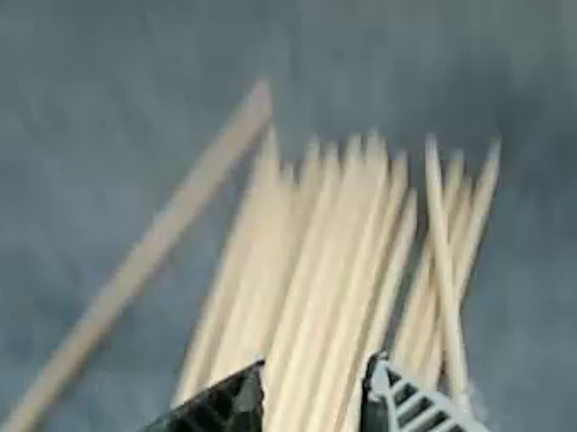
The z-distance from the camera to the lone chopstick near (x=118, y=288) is 29.1 centimetres.
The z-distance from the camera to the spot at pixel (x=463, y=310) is 26.8 centimetres.
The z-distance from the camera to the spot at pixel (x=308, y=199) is 30.0 centimetres.
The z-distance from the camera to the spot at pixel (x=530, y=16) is 34.2 centimetres.
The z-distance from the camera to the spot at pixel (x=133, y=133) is 33.3 centimetres.
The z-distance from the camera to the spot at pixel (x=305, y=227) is 29.3 centimetres.
